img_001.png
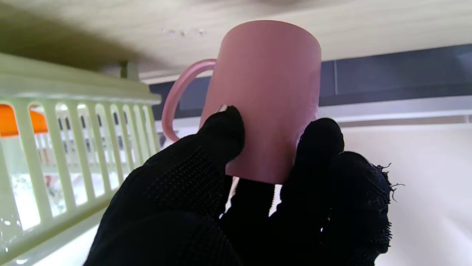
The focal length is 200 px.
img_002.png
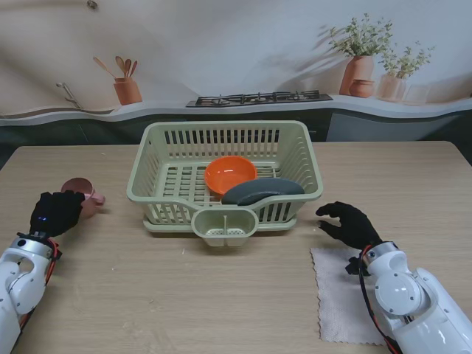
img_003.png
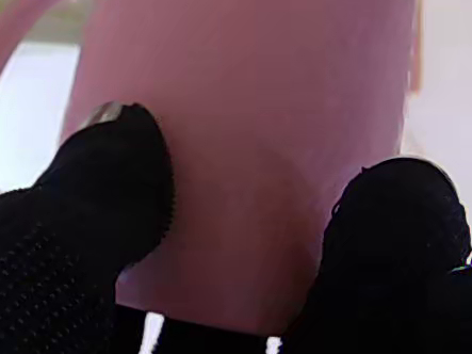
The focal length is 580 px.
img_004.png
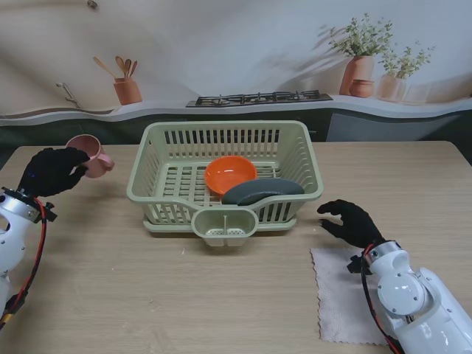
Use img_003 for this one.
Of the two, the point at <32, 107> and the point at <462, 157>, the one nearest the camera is the point at <462, 157>.
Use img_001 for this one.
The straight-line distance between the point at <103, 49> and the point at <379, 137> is 495 mm.
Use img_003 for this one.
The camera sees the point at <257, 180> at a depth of 111 mm.
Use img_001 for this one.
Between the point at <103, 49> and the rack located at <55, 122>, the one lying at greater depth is the point at <103, 49>.
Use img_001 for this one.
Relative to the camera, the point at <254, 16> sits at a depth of 195 mm.
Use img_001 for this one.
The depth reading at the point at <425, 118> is 372 mm.
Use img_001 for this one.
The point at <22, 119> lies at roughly 161 mm from the camera.
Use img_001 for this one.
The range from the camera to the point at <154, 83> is 490 mm.
